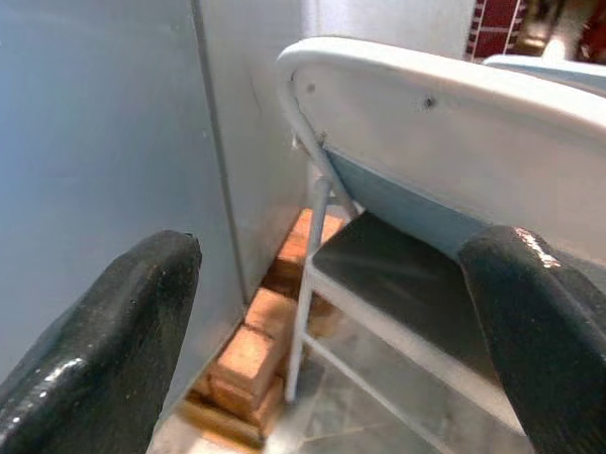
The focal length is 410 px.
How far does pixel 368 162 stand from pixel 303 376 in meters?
0.598

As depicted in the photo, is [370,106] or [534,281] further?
[370,106]

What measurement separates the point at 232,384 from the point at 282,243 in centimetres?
31.4

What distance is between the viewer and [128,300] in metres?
0.067

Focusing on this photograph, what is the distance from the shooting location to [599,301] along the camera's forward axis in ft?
0.222

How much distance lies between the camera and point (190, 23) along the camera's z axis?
18.58 inches

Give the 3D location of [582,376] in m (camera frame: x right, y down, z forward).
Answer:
(0.043, 0.023, 0.063)

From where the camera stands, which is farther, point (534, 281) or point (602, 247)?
point (602, 247)

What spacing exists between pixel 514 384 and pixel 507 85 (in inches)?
8.72

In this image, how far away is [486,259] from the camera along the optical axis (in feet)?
0.295

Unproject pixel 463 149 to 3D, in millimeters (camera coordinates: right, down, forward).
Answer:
(127, -62, 325)

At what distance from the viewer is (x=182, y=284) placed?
0.293 feet

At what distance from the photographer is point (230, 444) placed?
0.797m

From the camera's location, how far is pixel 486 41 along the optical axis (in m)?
0.684

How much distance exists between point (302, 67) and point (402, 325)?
332mm

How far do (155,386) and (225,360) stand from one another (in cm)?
69.4

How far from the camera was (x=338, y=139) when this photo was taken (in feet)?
1.498

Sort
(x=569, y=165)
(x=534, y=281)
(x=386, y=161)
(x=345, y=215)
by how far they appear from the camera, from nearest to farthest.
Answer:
(x=534, y=281) < (x=569, y=165) < (x=386, y=161) < (x=345, y=215)

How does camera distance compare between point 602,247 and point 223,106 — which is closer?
point 602,247

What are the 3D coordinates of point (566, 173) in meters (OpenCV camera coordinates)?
(0.177, -0.036, 0.274)

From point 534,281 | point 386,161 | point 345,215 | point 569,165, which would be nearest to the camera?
point 534,281

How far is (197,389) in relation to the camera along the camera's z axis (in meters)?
0.814
